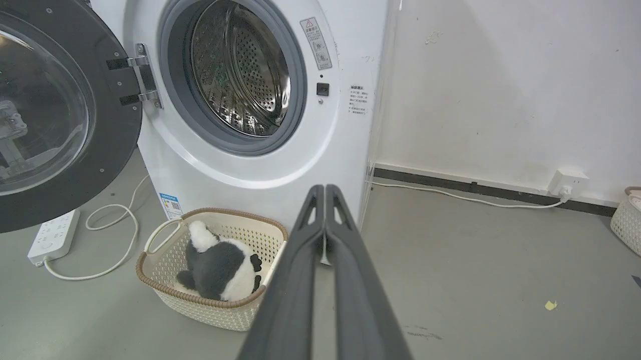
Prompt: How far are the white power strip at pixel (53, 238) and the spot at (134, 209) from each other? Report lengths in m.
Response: 0.234

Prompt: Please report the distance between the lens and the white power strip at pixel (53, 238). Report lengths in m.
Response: 0.716

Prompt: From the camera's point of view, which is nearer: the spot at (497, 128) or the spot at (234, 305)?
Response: spot at (234, 305)

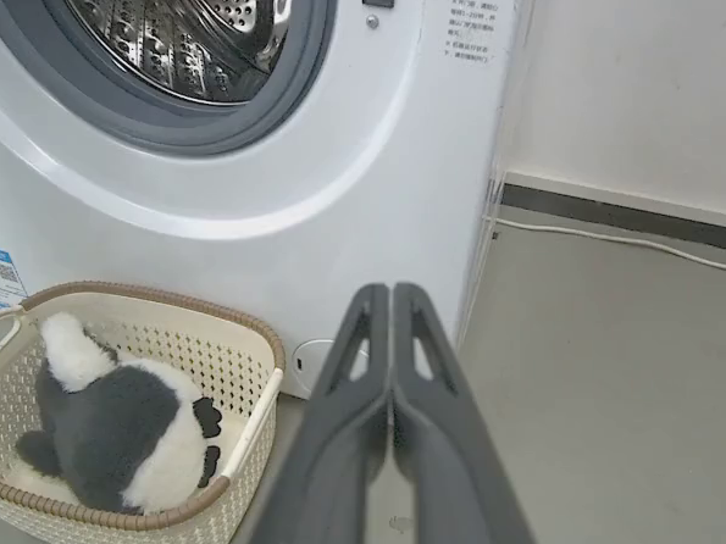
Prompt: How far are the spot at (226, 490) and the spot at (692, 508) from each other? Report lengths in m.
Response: 0.496

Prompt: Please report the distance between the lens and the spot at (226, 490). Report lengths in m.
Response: 0.485

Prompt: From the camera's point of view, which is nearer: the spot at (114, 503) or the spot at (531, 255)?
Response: spot at (114, 503)

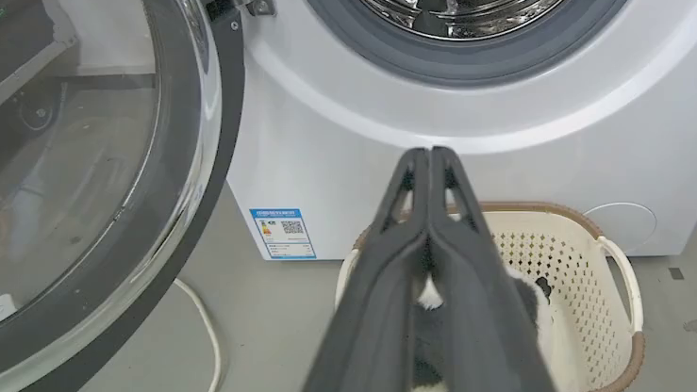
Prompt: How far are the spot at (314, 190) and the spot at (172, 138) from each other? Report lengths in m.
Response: 0.247

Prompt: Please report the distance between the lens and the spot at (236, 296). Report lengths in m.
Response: 0.736

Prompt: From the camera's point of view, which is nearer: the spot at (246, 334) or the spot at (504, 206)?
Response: spot at (504, 206)

